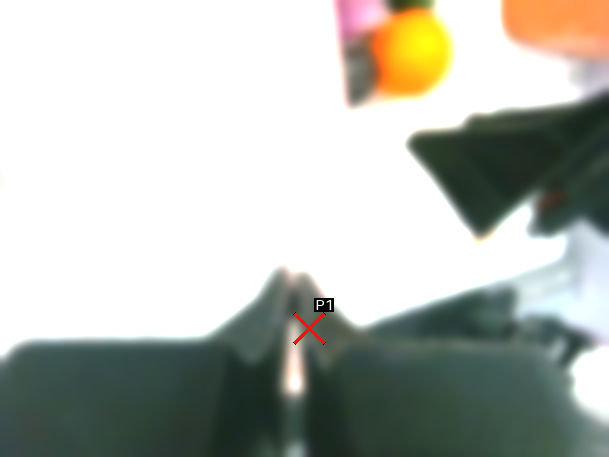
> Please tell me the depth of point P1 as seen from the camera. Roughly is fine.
Around 87 mm.
